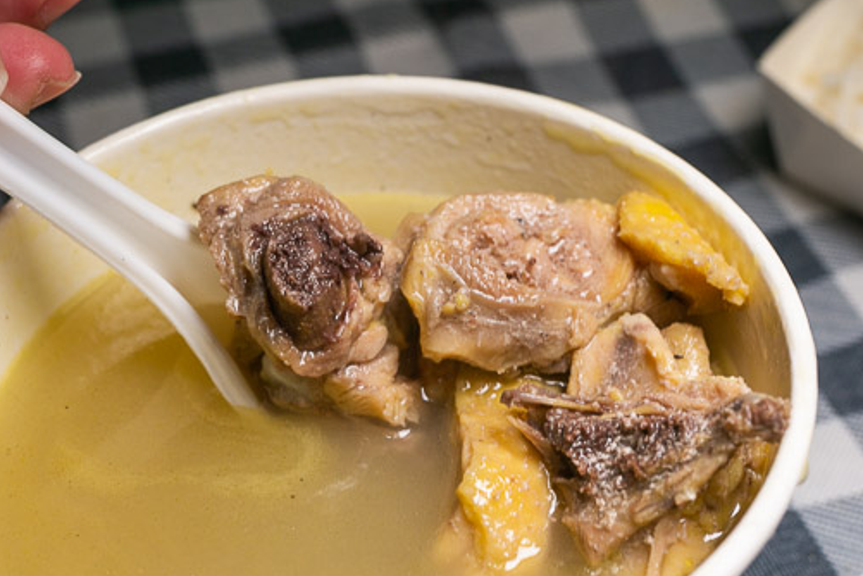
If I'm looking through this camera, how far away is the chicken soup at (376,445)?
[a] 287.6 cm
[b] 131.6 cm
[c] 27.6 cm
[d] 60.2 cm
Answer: [c]
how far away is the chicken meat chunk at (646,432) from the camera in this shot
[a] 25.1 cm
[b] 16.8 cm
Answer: [a]
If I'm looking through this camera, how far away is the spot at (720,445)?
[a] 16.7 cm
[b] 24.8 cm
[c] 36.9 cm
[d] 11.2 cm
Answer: [b]
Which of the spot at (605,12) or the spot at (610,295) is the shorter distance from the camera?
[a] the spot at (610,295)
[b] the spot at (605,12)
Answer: [a]
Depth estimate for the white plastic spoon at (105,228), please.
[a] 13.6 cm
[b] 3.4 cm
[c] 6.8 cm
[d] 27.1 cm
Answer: [d]
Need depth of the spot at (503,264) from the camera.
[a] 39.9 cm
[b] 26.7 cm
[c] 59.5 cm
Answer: [b]
